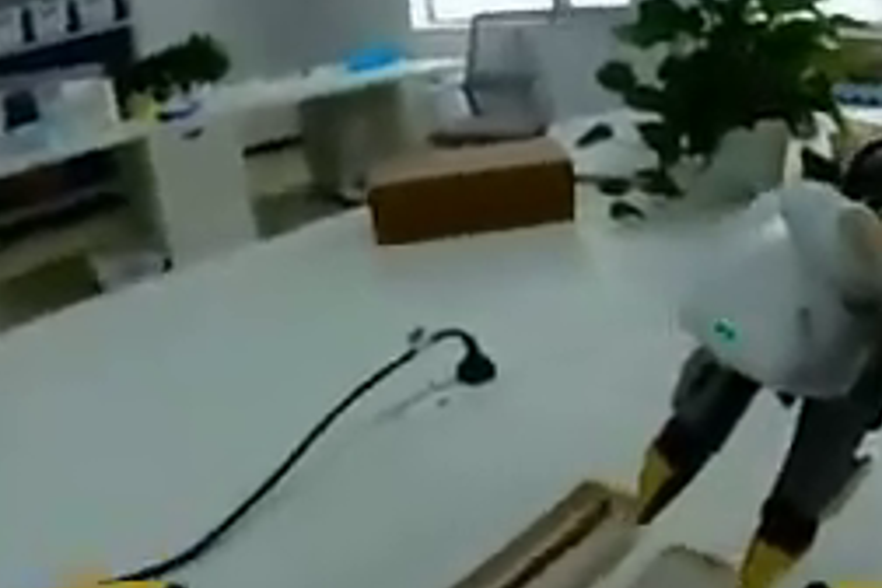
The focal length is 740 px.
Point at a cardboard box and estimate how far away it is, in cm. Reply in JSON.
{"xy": [449, 190], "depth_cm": 105.8}
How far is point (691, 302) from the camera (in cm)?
28.2
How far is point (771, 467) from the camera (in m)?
0.52
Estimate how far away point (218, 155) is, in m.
2.81
